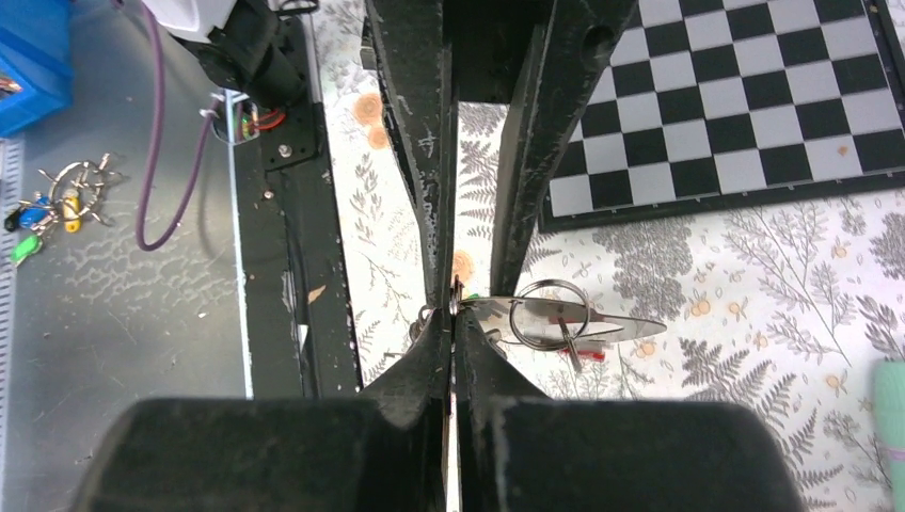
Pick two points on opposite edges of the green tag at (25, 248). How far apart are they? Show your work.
Physical size ~ 5.1 cm
Edge pixels: (10, 260), (40, 238)
Size in pixels = sqrt((40 - 10)**2 + (260 - 238)**2) = 37 px
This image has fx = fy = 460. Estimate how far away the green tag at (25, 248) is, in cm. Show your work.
Depth = focal length * physical size / size in pixels = 460 * 5.1 / 37 = 63.4 cm
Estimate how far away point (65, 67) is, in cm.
64.5
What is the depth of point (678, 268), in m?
0.411
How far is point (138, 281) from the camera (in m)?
0.552
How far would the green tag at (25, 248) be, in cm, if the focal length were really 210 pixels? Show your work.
Depth = focal length * physical size / size in pixels = 210 * 5.1 / 37 = 28.9 cm
